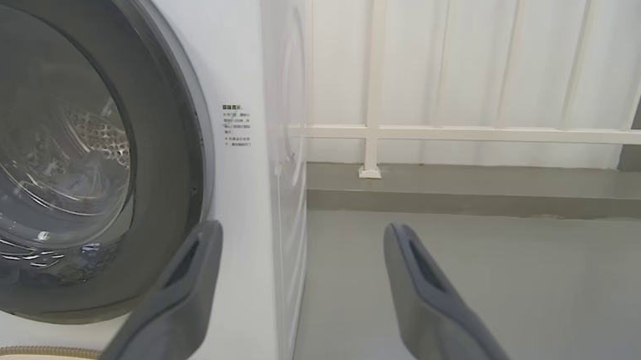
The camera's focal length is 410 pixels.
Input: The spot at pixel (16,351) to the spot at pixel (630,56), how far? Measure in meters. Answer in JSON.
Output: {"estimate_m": 1.50}
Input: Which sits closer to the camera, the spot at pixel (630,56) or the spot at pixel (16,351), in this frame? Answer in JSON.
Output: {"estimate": "spot at pixel (16,351)"}
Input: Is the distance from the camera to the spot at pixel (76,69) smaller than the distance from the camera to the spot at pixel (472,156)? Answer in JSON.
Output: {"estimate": true}
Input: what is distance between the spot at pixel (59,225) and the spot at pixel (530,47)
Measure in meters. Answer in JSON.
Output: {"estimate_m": 1.17}
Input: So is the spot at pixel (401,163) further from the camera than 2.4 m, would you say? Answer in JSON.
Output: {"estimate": false}
